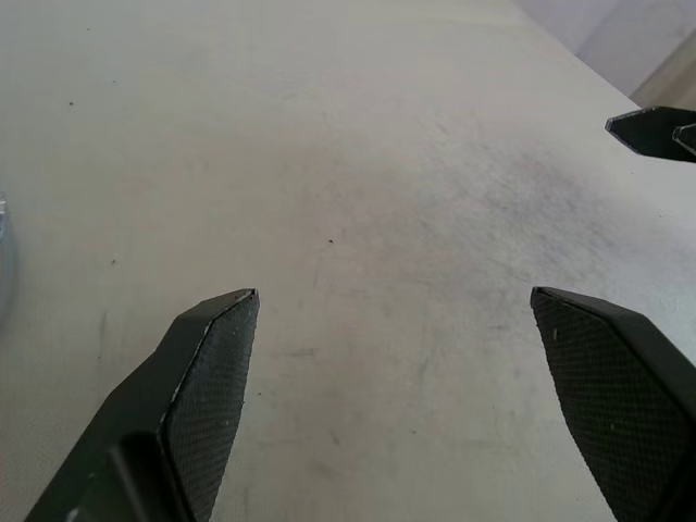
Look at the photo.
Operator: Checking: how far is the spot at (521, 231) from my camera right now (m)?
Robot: 0.252 meters.
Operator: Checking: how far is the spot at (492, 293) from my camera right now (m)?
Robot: 0.209 meters.
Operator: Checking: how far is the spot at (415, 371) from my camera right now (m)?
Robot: 0.164 meters.
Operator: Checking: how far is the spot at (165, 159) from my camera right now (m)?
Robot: 0.181 meters.
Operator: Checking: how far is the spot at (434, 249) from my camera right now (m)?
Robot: 0.212 meters.
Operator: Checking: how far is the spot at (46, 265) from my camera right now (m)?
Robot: 0.135 meters.
